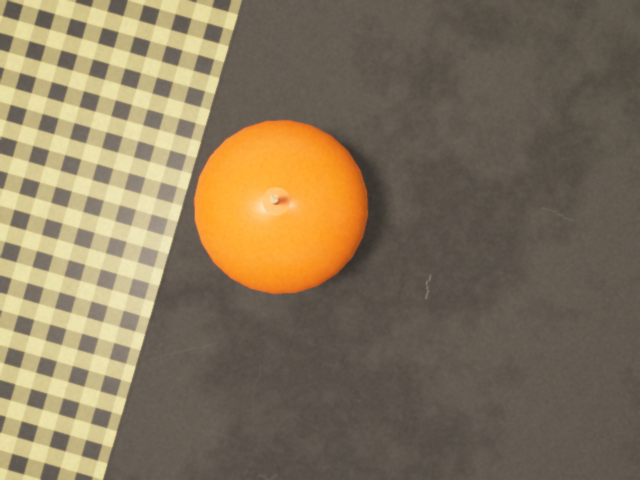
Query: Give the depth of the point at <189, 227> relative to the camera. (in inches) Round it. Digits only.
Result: 10
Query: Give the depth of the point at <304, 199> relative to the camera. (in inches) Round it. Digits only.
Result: 8
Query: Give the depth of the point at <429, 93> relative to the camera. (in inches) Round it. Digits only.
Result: 10
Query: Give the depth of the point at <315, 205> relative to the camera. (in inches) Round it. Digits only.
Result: 8
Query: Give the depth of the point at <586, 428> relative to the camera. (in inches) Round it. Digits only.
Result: 10
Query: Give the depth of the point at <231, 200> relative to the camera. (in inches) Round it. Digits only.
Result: 8
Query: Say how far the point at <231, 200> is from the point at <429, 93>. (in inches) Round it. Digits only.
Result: 4
